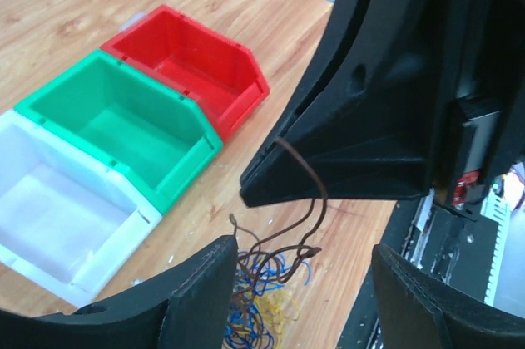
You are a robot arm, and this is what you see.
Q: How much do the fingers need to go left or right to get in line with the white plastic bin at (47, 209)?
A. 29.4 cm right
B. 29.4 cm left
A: B
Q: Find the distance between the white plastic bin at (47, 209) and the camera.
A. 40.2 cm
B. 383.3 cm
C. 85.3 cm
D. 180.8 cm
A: A
